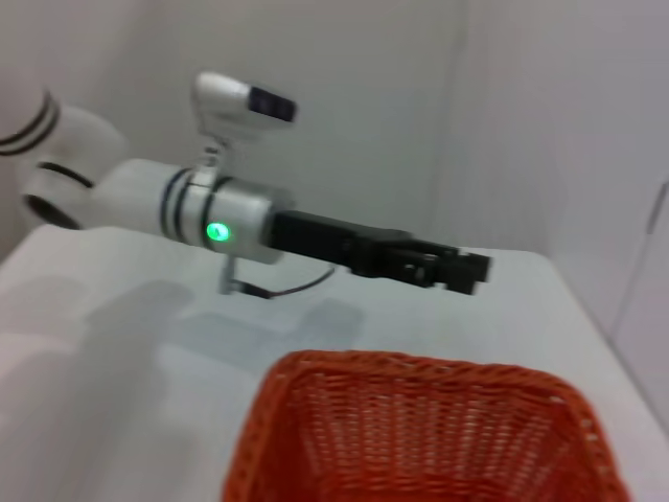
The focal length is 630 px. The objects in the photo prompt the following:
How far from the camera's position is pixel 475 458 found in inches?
16.06

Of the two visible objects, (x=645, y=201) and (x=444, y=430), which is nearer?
(x=444, y=430)

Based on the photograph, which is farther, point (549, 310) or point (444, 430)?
point (549, 310)

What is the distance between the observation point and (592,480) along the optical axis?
33.9 cm

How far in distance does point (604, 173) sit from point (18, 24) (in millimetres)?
674

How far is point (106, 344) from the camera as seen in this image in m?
0.54

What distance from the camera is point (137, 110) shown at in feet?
2.60

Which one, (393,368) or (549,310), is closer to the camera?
(393,368)

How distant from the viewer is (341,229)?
1.407ft

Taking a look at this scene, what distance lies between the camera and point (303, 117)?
30.77 inches

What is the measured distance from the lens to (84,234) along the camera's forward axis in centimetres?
69.8

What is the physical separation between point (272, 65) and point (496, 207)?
322 mm

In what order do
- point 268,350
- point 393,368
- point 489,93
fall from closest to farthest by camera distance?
1. point 393,368
2. point 268,350
3. point 489,93

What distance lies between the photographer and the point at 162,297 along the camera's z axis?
0.60 metres

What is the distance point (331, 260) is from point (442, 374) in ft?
0.36

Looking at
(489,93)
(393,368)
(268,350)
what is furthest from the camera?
(489,93)

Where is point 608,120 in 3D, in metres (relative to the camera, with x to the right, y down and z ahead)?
(0.256, -0.126, 0.612)

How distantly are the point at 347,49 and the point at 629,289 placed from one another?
0.40m

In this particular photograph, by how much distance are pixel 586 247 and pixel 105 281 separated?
0.49 meters

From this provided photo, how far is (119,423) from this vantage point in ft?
1.50

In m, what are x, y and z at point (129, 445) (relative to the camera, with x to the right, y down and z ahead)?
(-0.147, 0.133, 0.440)

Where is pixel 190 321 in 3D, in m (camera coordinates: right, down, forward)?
(-0.136, 0.062, 0.573)

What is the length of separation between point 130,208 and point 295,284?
218 millimetres
